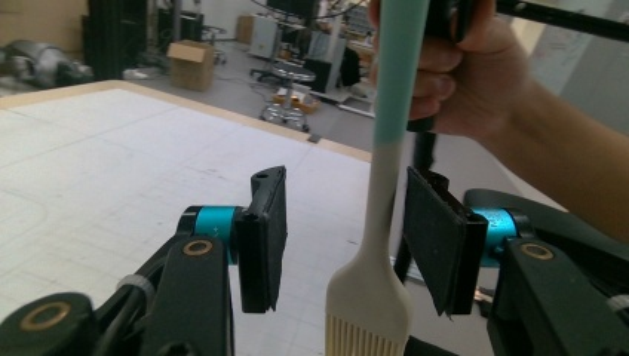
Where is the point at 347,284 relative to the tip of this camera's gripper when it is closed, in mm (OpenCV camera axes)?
(2, 30, 1)

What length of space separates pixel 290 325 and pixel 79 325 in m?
0.20

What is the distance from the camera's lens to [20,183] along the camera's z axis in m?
0.30

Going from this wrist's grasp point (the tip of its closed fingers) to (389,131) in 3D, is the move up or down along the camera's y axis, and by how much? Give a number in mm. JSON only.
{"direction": "up", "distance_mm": 20}

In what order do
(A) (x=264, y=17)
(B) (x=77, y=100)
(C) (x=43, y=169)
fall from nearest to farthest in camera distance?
(C) (x=43, y=169)
(B) (x=77, y=100)
(A) (x=264, y=17)

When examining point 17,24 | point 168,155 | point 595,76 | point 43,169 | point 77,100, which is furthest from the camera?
point 595,76

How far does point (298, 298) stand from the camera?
0.26 m

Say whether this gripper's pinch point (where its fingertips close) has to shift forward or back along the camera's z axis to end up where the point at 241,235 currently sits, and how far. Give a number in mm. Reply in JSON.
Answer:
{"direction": "back", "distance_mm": 37}

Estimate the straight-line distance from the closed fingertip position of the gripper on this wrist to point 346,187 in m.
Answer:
0.33

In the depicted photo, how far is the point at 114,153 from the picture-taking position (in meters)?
0.39

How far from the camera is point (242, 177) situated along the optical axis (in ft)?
1.33

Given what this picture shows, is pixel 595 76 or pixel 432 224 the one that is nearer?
pixel 432 224

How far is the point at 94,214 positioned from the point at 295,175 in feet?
0.77

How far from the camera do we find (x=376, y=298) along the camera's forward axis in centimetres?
11.0

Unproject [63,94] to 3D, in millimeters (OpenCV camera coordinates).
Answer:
(-401, -133, 508)

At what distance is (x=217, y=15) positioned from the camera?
4.46 metres

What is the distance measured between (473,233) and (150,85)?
9.999ft

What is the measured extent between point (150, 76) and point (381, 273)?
3.30 metres

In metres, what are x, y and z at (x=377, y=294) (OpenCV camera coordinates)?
(0.021, 0.040, 0.109)

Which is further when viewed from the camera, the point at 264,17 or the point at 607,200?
the point at 264,17

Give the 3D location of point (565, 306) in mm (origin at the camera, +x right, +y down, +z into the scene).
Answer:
(41, 21, 52)

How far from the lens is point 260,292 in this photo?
0.259 ft

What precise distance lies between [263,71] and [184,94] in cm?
125.4

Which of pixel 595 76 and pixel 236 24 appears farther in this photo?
pixel 236 24

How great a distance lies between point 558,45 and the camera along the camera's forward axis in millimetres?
3442

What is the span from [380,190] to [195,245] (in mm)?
52

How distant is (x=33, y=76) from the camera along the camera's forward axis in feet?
6.40
